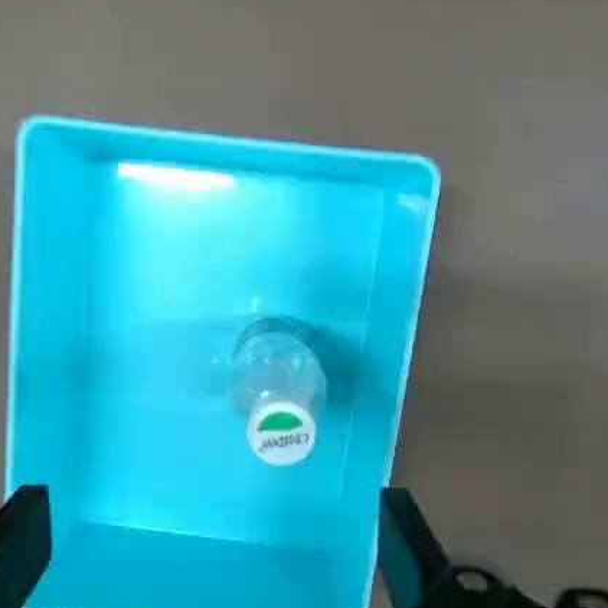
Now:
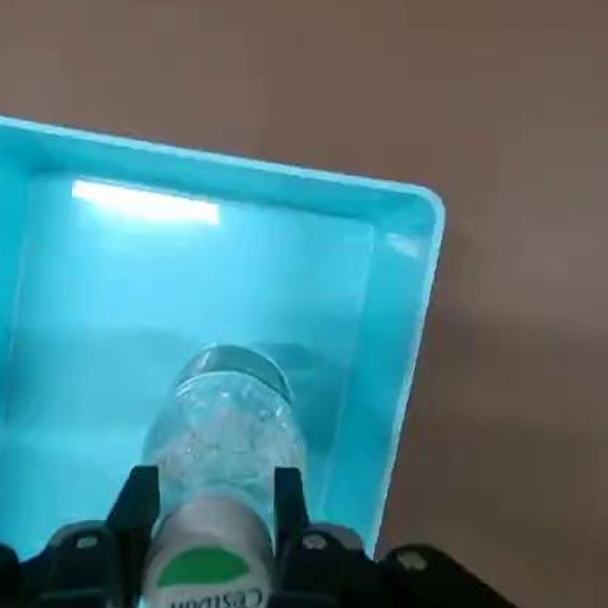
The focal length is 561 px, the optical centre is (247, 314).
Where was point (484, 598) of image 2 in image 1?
on the gripper
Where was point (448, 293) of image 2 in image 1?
[448, 243]
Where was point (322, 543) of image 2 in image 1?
on the gripper
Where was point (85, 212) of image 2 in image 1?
[138, 193]
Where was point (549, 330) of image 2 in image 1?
[536, 270]
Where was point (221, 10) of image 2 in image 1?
[243, 14]
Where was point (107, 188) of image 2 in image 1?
[155, 172]
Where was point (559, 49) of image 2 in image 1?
[535, 27]
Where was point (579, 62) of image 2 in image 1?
[553, 37]
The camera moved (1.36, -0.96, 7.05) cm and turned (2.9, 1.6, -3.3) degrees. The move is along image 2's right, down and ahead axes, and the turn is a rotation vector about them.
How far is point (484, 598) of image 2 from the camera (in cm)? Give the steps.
In image 1: it moves with the camera, so can't triangulate
Estimated depth ≈ 9.1 cm
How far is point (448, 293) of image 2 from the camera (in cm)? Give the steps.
In image 1: (448, 243)
Lens distortion: small
Corrected for the turn = (448, 243) rotated by (-2.9, -1.6, 3.3) degrees = (433, 283)
Disparity in x = 433 − 448 = -15 px
Pixels from centre = 433 − 247 = 186 px
Depth = (focal length × move right − pixels from centre × move ahead) / disparity = (561 × 1.36 − 186 × 7.05) / (-15) = (762.96 − 1311.3) / (-15) = -548.34 / (-15) = 36.6 cm
